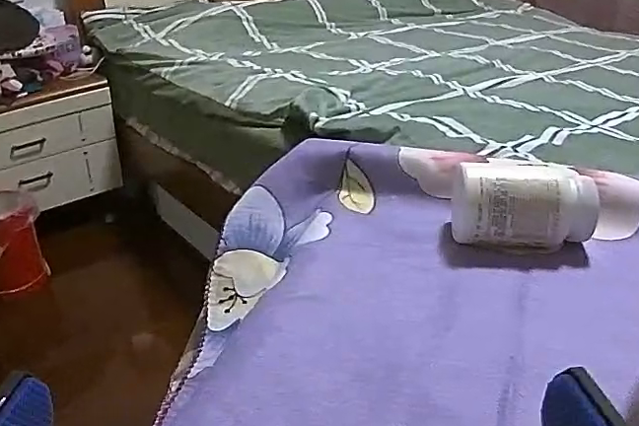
The picture puts the white nightstand at pixel x=50, y=144 at a depth of 1770 millimetres.
The white bottle is roughly 48 millimetres across.
The white bottle sits 323 millimetres from the camera.
Measured from the camera, the green checked cover is 1165 millimetres away.
